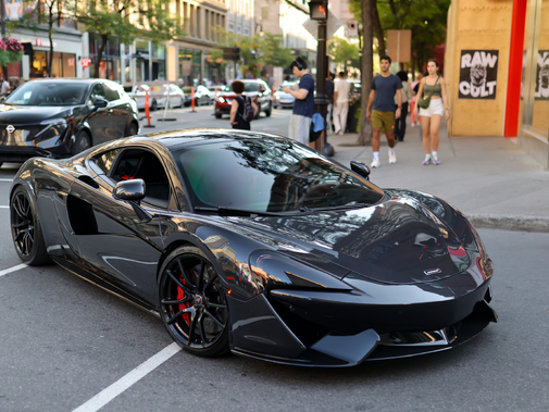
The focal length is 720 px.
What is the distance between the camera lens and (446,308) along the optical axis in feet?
12.0

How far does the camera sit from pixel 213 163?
4.66m

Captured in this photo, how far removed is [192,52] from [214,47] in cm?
508

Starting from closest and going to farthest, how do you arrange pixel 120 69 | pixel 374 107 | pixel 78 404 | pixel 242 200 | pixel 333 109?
pixel 78 404 → pixel 242 200 → pixel 374 107 → pixel 333 109 → pixel 120 69

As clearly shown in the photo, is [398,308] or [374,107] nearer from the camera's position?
[398,308]

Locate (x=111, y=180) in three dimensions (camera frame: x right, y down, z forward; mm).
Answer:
(-1142, -175, 5026)

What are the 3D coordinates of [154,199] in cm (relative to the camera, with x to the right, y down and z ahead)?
(-77, -4, 461)

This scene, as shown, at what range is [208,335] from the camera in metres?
4.03

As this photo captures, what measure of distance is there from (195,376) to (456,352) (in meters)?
1.47

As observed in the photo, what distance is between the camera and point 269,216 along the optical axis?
4246 millimetres

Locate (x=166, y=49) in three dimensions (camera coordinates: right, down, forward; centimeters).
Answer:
(-987, -1434, 6598)

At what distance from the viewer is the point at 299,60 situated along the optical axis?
39.2 feet

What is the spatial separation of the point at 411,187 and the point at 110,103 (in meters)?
6.77

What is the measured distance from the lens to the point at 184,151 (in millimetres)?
4731

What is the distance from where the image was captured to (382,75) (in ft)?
41.1

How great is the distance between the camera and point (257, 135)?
5.32 meters

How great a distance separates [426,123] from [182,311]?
30.8ft

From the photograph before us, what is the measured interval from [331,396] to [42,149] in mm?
9658

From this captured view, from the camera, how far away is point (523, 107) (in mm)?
15045

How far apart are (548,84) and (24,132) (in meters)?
9.18

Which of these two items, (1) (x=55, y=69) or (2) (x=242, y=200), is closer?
(2) (x=242, y=200)

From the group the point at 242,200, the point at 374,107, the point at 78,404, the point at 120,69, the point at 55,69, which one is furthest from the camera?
the point at 120,69

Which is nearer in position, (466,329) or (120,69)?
(466,329)
